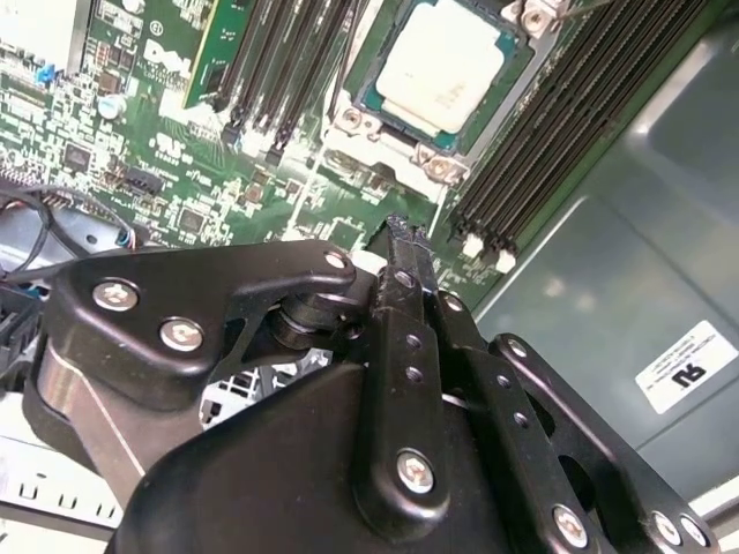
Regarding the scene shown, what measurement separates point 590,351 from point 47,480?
261 mm

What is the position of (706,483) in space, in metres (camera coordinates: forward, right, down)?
(0.118, 0.088, 0.054)

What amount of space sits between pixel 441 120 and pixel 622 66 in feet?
0.263

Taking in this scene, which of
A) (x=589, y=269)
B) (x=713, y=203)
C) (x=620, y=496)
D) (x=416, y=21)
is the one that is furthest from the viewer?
(x=589, y=269)

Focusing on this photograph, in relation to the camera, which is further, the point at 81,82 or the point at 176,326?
the point at 81,82

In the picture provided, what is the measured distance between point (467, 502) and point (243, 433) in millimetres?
35

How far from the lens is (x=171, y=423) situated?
6.7 cm

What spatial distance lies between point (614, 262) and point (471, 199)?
0.071 m

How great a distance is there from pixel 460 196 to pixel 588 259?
0.066 meters

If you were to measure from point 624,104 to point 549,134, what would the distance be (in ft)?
0.111

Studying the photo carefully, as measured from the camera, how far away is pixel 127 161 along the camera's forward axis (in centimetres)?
21.8

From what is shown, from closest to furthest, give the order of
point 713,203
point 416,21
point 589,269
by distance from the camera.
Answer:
1. point 713,203
2. point 416,21
3. point 589,269

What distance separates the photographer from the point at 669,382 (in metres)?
0.146

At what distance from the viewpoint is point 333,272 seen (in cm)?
10.8

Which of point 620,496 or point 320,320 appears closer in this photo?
point 620,496

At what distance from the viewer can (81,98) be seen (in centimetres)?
20.1

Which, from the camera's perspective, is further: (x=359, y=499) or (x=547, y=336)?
(x=547, y=336)

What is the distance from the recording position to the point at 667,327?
15.4cm

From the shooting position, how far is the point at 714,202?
158 millimetres

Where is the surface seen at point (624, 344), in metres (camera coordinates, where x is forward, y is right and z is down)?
(0.168, 0.095, 0.026)

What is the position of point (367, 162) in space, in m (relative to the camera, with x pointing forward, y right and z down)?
(0.205, 0.000, -0.050)

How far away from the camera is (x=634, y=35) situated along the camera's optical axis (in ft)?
0.614

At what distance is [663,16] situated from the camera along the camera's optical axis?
0.602 ft
